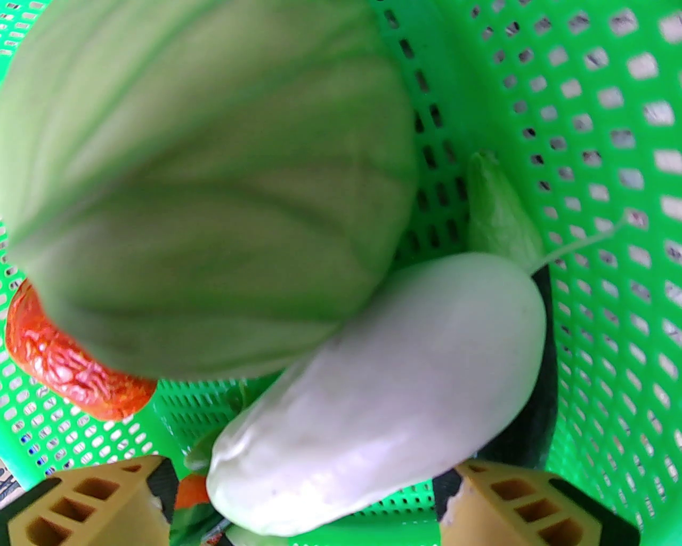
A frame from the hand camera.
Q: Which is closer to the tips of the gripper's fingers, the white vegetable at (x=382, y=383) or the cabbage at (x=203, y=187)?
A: the white vegetable
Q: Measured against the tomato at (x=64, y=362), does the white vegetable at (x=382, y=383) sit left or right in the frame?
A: right
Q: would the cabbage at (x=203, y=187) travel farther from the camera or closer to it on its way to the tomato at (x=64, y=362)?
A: farther
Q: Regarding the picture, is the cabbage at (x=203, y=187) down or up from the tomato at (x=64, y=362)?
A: up
